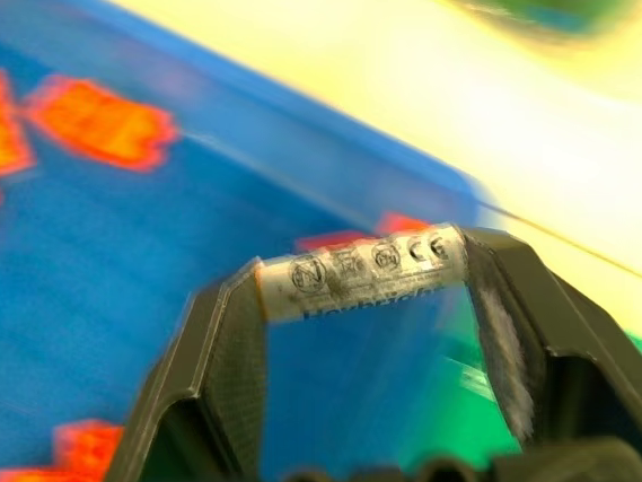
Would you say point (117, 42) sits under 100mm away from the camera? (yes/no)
No
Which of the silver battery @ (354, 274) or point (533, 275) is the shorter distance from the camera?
point (533, 275)
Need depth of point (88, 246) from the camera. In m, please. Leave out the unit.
0.196
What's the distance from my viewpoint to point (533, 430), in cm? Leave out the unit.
6.7
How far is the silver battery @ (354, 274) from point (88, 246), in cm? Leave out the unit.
14.7
